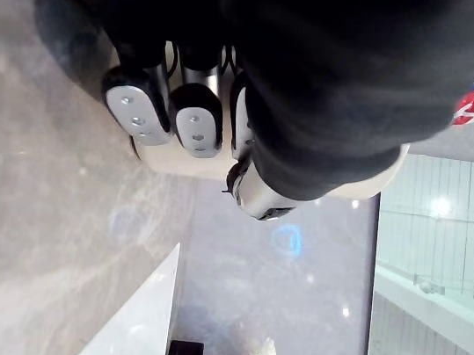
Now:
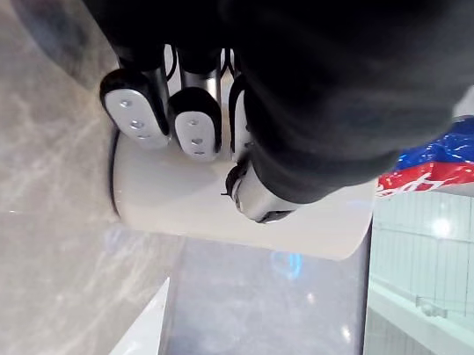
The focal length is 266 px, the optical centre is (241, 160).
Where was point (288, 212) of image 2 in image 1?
on the gripper
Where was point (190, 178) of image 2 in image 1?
hidden
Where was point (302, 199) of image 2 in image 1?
on the gripper
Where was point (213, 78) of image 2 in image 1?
on the gripper
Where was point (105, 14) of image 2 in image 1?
on the gripper
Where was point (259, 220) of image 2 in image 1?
on the gripper
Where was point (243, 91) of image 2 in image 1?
on the gripper
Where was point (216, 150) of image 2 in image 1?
on the gripper
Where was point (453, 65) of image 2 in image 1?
on the gripper
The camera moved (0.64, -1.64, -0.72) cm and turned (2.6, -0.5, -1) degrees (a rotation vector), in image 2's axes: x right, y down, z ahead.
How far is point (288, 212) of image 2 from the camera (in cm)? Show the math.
Same point in image 1: it moves with the camera, so can't triangulate
Depth by eye: about 10.7 cm
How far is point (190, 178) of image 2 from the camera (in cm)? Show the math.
Same point in image 1: hidden, so can't triangulate
Depth by eye: about 14.1 cm
